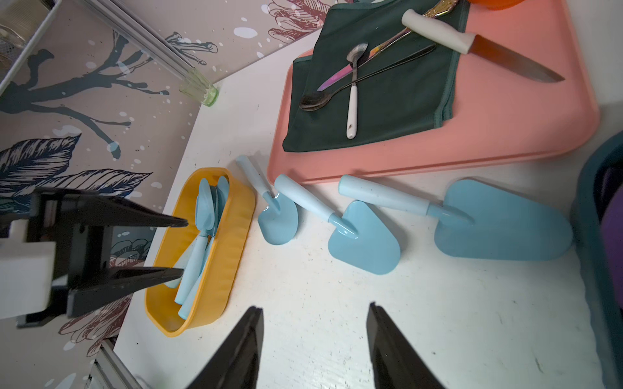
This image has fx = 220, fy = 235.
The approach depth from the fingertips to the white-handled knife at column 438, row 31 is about 0.269 metres.
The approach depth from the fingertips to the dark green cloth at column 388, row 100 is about 0.260 metres.
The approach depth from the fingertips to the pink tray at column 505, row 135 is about 0.159 metres.
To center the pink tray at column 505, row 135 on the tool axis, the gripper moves 0.192 metres right and 0.038 metres up.
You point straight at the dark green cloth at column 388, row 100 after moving 0.102 metres right and 0.058 metres up.
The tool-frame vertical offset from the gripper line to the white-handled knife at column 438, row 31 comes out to 0.134 metres up.
